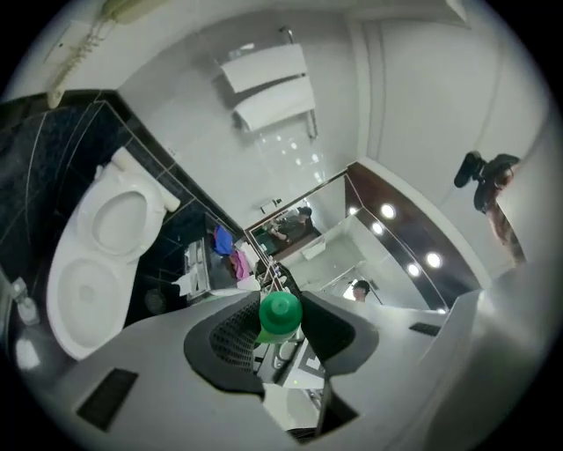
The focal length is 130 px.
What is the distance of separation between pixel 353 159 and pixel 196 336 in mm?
1394

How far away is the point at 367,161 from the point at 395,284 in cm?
175.1

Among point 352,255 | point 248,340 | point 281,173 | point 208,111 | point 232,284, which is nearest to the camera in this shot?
point 248,340

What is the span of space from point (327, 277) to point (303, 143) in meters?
2.137

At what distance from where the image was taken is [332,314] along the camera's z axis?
0.070 m

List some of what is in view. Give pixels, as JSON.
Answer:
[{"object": "toilet", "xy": [97, 255]}]

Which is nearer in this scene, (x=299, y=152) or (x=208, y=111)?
(x=208, y=111)

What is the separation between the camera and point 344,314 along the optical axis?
0.215 ft

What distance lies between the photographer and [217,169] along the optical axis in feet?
2.186

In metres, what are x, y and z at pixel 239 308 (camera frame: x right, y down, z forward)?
(-0.026, 0.058, 0.078)

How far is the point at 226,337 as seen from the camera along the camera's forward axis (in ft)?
0.209

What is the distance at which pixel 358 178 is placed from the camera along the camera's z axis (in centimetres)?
103.1

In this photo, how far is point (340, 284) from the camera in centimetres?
212.6

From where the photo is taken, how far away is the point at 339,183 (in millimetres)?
1186

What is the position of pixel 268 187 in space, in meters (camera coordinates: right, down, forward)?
(-0.065, -0.241, 0.900)

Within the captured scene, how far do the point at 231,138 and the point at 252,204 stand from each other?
0.469 m

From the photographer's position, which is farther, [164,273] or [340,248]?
[340,248]

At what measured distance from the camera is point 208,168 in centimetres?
63.8
